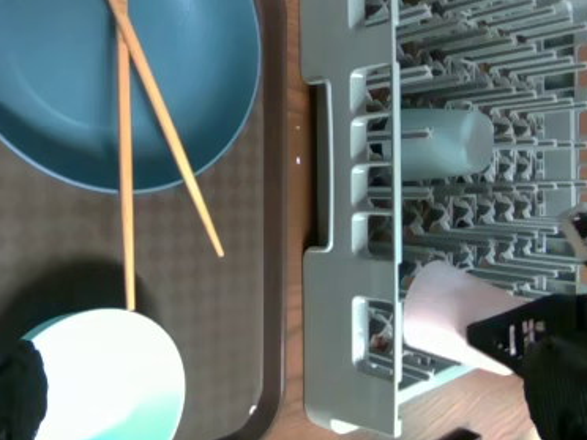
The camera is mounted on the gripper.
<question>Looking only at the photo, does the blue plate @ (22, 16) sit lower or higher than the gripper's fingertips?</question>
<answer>Higher.</answer>
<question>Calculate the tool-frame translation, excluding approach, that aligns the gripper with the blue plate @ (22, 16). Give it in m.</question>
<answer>0.158 m to the left; 0.027 m up.</answer>
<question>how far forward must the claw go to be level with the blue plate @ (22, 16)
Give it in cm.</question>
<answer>25.4 cm.</answer>
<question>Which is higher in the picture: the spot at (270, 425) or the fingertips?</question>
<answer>The fingertips.</answer>
